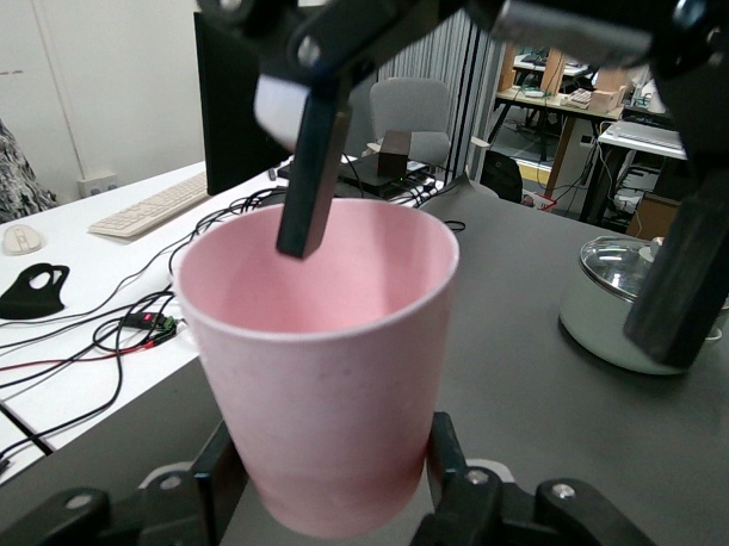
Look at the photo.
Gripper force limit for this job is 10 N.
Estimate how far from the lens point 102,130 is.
217.8cm.
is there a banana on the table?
No, there's no banana in view.
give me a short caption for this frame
Robot grippers at work in an office
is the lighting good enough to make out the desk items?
Yes, the room is evenly lit and the items on the desk are easy to make out.
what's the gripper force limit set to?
10 N
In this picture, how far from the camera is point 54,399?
64.5cm or so.
